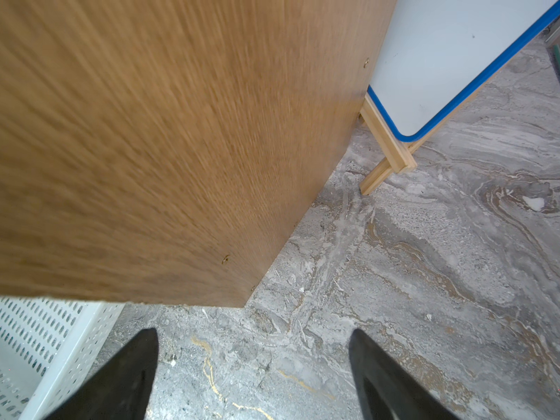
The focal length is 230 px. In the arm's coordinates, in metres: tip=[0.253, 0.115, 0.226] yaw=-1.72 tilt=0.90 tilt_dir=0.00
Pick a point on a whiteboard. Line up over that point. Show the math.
Whiteboard: at (449, 41)
Where the gripper would land: (287, 328)
Offset right in the image: about 0.161 m
Offset up in the image: about 0.218 m
Image right, in the arm's axes = (cos(yaw), sin(yaw)) = (cos(-1.72), sin(-1.72)) = (-0.149, -0.989)
Image up, in the arm's axes = (-sin(yaw), cos(yaw)) = (0.989, -0.149)
Move = offset right * image right + offset up * image up = 0.161 * (-0.149, -0.989) + 0.218 * (0.989, -0.149) = (0.192, -0.192) m
New position = tip + move = (0.253, 0.115) + (0.192, -0.192) = (0.445, -0.077) m
Length of the move = sqrt(0.192^2 + (-0.192)^2) = 0.272 m
Lined up before moving (within 0.02 m)? 0.272 >= 0.02, so no
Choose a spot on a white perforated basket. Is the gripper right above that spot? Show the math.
White perforated basket: at (15, 350)
Where the gripper would land: (287, 328)
Offset right in the image: about -0.393 m
Offset up in the image: about -0.035 m
Image right, in the arm's axes = (cos(yaw), sin(yaw)) = (cos(-1.72), sin(-1.72)) = (-0.149, -0.989)
Image up, in the arm's axes = (-sin(yaw), cos(yaw)) = (0.989, -0.149)
Move = offset right * image right + offset up * image up = -0.393 * (-0.149, -0.989) + (-0.035) * (0.989, -0.149) = (0.024, 0.394) m
New position = tip + move = (0.253, 0.115) + (0.024, 0.394) = (0.277, 0.509) m
Length of the move = sqrt(0.024^2 + 0.394^2) = 0.395 m
Lined up (within 0.02 m)? 0.395 >= 0.02, so no
